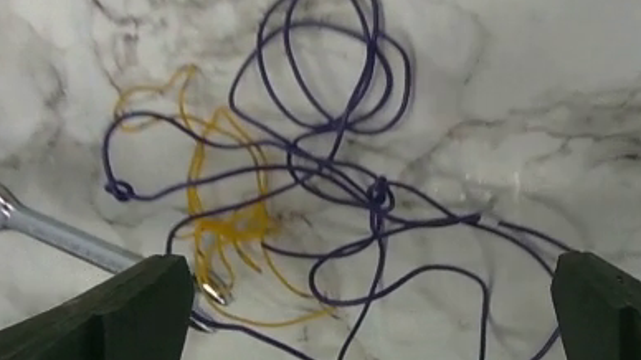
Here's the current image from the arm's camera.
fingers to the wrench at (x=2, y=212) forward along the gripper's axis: 11 cm
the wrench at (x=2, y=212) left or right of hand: Left
